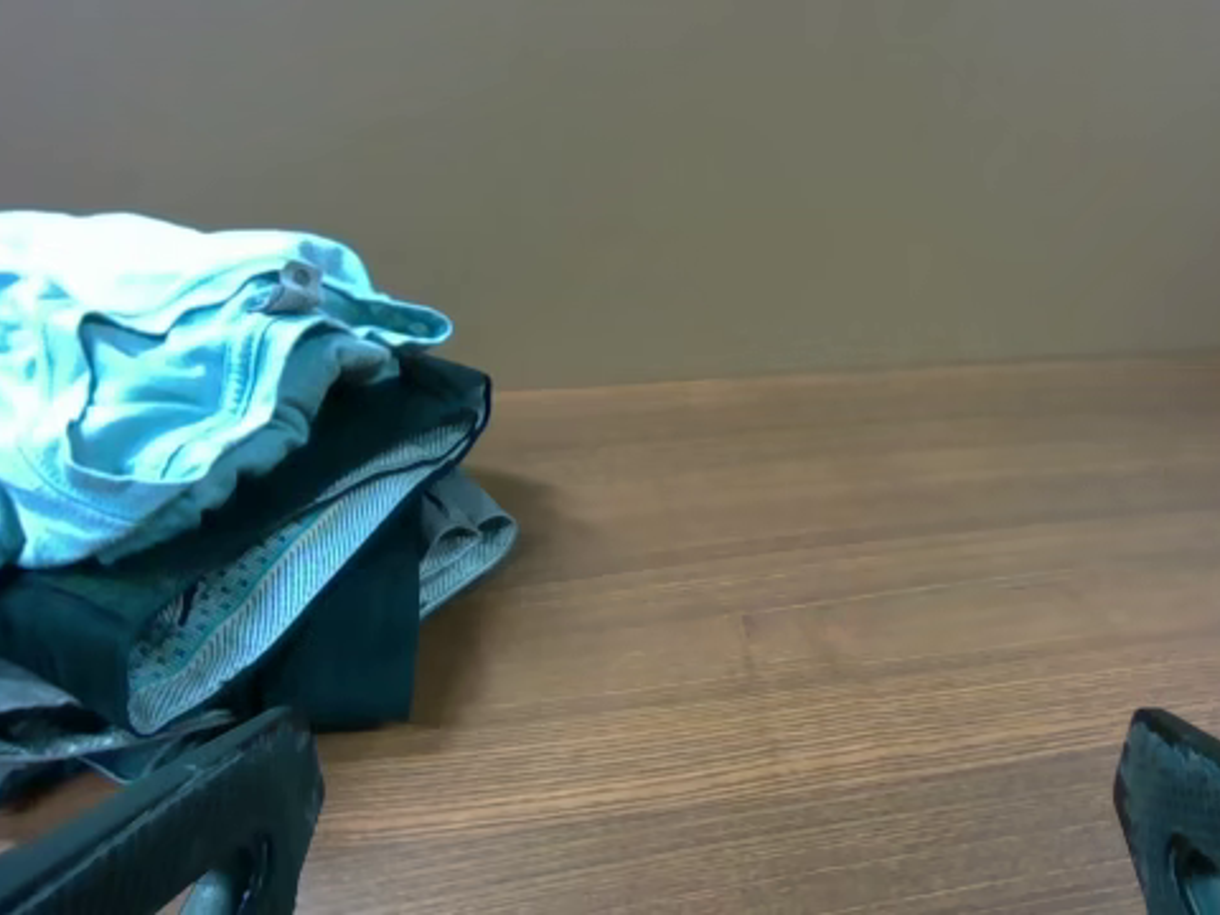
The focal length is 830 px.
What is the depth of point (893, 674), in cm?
35.4
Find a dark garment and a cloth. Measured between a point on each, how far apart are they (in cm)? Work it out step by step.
Dark garment: pixel (59, 621), depth ≈ 24.6 cm
Cloth: pixel (141, 631), depth ≈ 24.6 cm
Gap across the image ≈ 2.5 cm
Depth gap = 24.6 − 24.6 = 0.0 cm
Distance = √(gap across the image² + depth gap²) = √(2.5² + 0.0²) = 2.5 cm
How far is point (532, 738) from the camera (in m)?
0.321
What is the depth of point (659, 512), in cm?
46.5
